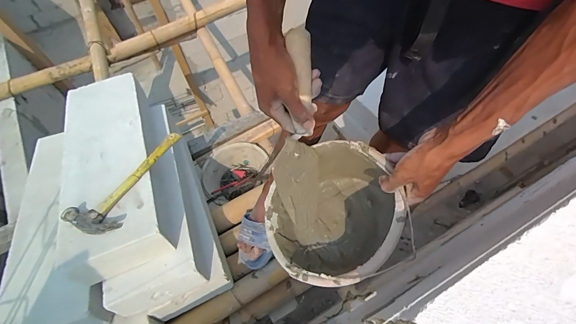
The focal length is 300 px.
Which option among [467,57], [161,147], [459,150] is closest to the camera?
[459,150]

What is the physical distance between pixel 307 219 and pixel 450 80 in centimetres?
31.1

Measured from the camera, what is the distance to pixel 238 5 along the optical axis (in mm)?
1545

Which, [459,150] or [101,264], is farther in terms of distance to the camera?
[101,264]

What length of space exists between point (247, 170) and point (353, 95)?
0.770 meters

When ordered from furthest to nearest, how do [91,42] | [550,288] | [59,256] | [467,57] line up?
[91,42] → [59,256] → [467,57] → [550,288]

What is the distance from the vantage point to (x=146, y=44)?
1.439m

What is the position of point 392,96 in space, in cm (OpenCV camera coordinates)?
(19.0, -12.0, 55.2)

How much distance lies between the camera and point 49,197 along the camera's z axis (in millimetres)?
798

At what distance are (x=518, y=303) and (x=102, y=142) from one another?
859 mm

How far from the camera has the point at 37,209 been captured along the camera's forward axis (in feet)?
2.504

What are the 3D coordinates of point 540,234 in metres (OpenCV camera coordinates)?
(0.232, 0.067, 0.278)

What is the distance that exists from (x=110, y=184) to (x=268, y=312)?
55.4cm

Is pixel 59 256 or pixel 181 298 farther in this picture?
pixel 181 298

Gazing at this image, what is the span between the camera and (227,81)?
1366mm

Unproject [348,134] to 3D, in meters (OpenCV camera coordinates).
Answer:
(0.199, -0.092, 1.005)

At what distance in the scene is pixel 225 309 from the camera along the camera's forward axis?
0.797 meters

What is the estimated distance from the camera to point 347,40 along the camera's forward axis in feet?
1.536

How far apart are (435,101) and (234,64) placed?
2.160 m

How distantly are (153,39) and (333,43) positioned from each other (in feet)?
4.063

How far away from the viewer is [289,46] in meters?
0.395

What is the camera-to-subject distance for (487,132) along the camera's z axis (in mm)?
345

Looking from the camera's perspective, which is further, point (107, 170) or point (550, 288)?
point (107, 170)
